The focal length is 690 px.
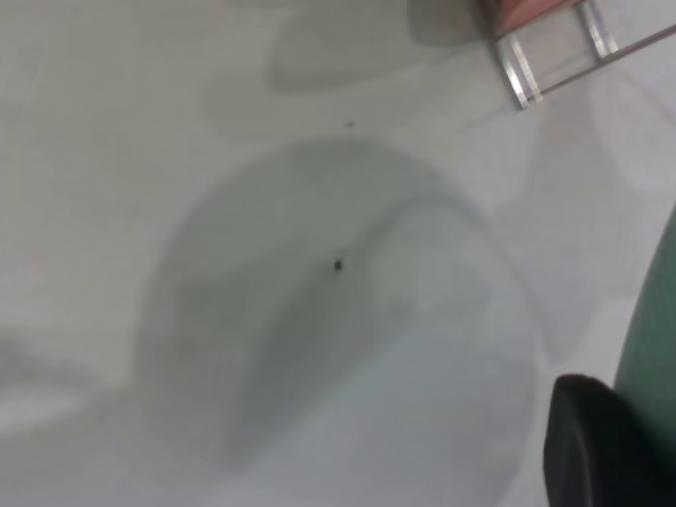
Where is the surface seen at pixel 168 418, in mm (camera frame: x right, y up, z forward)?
(-60, -59, 248)

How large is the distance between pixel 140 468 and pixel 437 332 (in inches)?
5.59

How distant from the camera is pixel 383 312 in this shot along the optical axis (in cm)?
30.4

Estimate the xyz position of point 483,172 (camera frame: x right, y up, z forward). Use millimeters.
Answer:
(72, 40, 345)

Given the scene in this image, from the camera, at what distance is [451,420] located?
315 millimetres

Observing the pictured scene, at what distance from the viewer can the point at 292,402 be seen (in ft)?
0.905

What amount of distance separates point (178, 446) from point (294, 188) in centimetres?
11.1

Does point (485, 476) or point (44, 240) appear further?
point (485, 476)

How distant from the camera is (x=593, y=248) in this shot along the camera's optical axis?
384 millimetres

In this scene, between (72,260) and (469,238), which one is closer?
(72,260)

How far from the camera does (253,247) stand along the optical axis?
0.276 m

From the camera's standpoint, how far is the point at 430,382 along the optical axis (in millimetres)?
311

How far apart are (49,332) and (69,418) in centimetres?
2.9

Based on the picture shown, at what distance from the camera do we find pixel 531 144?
36.7cm

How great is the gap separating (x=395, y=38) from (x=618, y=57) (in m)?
0.146

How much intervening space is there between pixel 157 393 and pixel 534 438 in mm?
191

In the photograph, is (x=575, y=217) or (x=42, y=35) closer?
(x=42, y=35)

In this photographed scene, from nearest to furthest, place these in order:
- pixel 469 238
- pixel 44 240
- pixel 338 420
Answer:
pixel 44 240
pixel 338 420
pixel 469 238

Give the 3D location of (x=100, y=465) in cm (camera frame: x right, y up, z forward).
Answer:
(-7.9, -7.1, 23.4)

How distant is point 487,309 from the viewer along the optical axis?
1.100ft

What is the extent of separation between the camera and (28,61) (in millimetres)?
239

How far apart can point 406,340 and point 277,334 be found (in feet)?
0.206

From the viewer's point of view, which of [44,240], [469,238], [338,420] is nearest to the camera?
[44,240]
